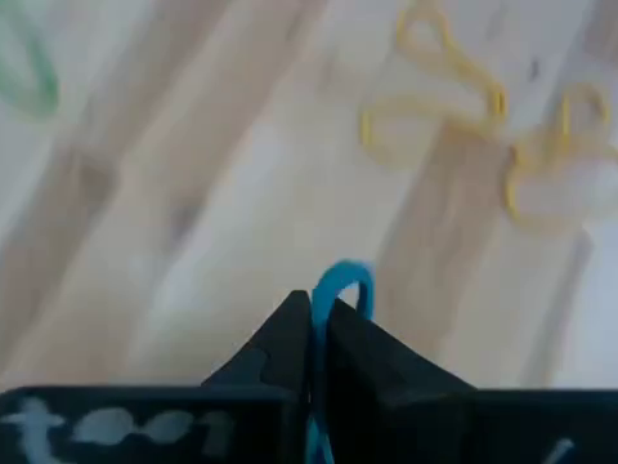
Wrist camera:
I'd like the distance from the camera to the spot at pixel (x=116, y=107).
21.0 cm

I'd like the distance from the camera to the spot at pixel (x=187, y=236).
20.3 cm

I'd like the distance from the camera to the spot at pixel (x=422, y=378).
6.3 cm

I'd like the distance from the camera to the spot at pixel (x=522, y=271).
22.4 cm

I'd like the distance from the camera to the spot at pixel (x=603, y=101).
24.9 cm

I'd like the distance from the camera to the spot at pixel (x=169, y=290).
19.7 cm

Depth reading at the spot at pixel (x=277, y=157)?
21.7 cm

